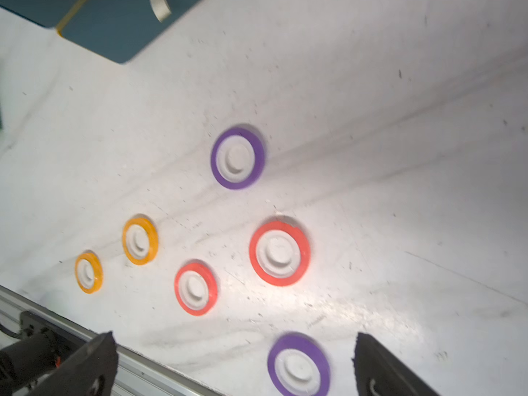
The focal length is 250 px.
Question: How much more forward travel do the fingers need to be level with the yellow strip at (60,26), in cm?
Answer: 21.9 cm

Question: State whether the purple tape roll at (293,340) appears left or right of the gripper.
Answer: Right

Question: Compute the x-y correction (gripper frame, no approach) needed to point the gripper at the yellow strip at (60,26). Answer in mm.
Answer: 170 mm to the left and 129 mm up

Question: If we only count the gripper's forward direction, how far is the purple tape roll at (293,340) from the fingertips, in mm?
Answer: 87 mm

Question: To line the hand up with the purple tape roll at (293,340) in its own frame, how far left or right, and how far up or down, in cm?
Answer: 5.2 cm to the right and 11.2 cm down

